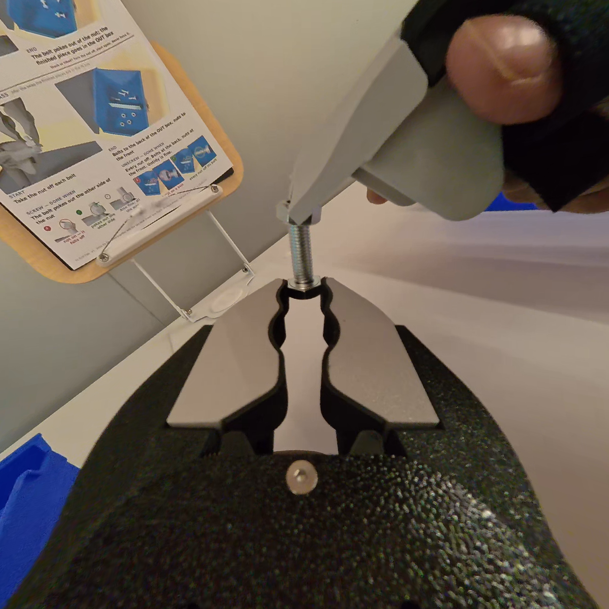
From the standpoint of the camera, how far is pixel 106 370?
1.547 feet

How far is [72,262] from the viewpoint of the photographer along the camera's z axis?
0.348 m

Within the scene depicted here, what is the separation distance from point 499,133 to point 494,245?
0.757 feet

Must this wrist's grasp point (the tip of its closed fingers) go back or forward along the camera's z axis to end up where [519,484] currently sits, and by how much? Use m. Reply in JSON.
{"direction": "back", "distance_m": 0.091}

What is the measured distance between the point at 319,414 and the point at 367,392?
14.7cm

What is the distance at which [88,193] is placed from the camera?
351 mm

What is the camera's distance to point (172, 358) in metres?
0.081

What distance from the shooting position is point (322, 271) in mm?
379

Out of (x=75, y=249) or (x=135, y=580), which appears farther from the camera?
(x=75, y=249)

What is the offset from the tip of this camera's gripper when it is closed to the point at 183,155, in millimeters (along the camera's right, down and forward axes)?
(-184, -217, 245)

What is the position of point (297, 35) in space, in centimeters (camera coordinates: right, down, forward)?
(-1.3, -55.1, 52.3)

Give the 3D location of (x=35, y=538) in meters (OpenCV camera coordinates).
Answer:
(-0.132, 0.114, 0.125)

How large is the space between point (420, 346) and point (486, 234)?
26.4cm

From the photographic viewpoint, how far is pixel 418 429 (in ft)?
0.208

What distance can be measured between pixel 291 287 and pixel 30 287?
0.496 meters

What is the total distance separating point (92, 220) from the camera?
35.6 centimetres

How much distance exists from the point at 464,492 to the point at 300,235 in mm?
93

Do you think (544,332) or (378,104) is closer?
(378,104)

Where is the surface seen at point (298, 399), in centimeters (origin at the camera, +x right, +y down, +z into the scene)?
(-0.5, 8.3, 22.3)

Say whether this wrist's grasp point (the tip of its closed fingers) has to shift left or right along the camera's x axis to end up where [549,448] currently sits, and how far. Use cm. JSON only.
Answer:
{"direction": "right", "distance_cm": 12.6}

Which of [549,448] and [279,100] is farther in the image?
[279,100]

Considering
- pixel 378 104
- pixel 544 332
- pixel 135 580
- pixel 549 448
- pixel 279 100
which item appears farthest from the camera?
pixel 279 100

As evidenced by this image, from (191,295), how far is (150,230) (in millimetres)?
176

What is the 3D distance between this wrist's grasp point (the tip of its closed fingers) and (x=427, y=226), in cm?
27.7

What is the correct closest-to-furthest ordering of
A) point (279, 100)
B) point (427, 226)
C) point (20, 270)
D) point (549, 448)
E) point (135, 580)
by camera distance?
point (135, 580) → point (549, 448) → point (427, 226) → point (20, 270) → point (279, 100)

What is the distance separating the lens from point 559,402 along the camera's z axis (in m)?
0.143

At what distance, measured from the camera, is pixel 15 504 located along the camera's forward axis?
0.414ft
